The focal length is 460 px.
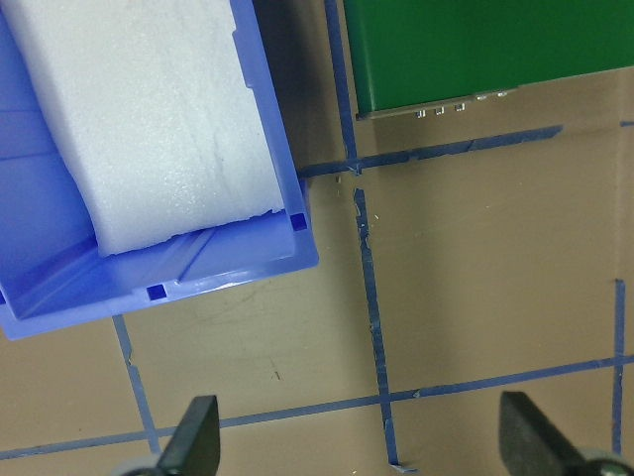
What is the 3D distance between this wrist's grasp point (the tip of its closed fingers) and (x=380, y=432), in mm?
347

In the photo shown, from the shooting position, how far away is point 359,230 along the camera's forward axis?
41.4 cm

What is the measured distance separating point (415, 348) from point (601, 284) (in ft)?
0.614

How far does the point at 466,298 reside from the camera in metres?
0.436

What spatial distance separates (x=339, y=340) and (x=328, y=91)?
0.229 meters

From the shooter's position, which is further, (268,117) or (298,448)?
(298,448)

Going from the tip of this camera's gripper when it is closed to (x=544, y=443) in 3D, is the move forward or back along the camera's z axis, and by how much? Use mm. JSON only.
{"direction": "back", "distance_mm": 45}

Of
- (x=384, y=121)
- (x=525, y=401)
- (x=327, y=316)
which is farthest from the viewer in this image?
(x=327, y=316)

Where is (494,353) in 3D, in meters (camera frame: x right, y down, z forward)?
(0.173, 0.112, 0.454)

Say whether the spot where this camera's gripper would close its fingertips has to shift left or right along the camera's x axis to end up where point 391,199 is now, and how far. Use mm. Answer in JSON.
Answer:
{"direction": "right", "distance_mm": 51}

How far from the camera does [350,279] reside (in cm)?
42.6

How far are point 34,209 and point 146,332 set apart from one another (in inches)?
6.37

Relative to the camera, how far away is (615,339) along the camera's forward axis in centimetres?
45.5

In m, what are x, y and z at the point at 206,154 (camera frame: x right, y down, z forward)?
(-0.088, -0.067, 0.359)

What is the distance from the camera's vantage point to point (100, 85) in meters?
0.343

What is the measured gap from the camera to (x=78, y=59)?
33.7 centimetres

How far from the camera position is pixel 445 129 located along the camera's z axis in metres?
0.392

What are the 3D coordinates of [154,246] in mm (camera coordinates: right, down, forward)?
(-136, 5, 376)

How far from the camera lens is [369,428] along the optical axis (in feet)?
1.548

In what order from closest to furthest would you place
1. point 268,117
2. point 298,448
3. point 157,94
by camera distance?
point 268,117
point 157,94
point 298,448

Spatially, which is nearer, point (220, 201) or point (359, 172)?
point (220, 201)

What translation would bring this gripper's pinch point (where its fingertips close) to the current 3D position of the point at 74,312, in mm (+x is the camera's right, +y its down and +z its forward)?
(-161, -13, 119)

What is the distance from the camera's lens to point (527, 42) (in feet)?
1.036

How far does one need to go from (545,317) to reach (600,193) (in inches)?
4.96

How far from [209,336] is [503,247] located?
11.30 inches

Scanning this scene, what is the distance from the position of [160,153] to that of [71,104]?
7.3 centimetres

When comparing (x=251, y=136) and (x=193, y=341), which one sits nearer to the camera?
(x=251, y=136)
